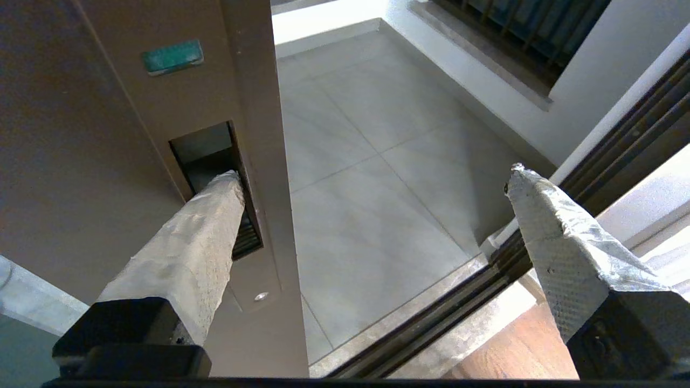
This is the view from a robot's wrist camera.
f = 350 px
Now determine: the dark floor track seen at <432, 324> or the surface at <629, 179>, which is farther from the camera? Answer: From the camera's viewpoint, the farther of the dark floor track seen at <432, 324> and the surface at <629, 179> is the dark floor track seen at <432, 324>.
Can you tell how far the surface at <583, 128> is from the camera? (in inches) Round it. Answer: The surface at <583, 128> lies at roughly 52 in from the camera.
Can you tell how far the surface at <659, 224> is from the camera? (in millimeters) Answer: Measured from the camera, the surface at <659, 224> is 723 mm away.
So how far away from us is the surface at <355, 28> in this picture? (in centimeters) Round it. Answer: The z-distance from the camera to the surface at <355, 28> is 209 cm.
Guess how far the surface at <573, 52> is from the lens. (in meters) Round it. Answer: The z-distance from the camera to the surface at <573, 52> is 1.35 m.
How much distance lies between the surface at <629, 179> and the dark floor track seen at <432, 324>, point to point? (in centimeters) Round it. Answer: A straight line from the surface at <629, 179> to the dark floor track seen at <432, 324> would be 72 cm long.
